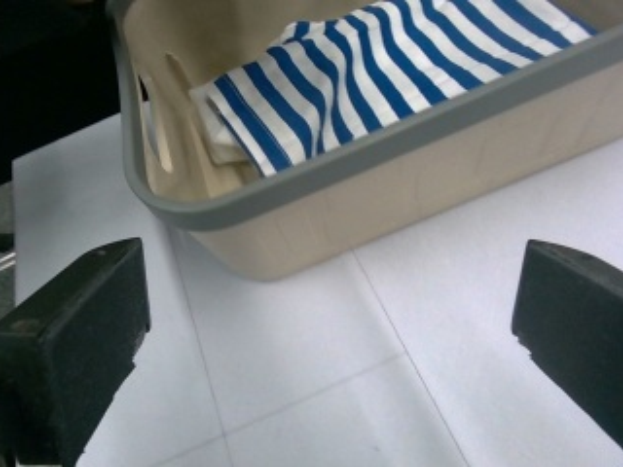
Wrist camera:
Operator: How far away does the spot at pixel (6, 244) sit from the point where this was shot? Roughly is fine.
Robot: Maybe 112 cm.
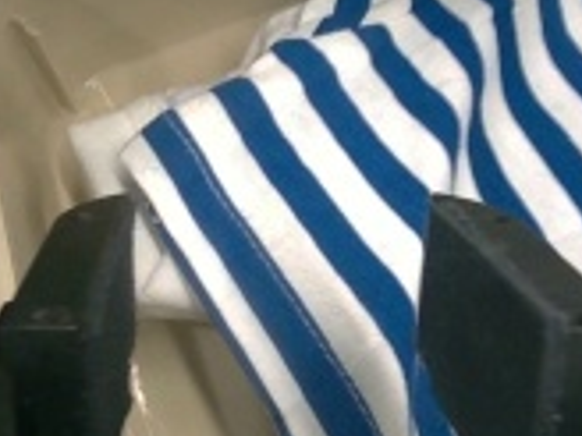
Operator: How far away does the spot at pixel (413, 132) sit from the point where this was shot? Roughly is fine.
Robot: Maybe 17 cm.
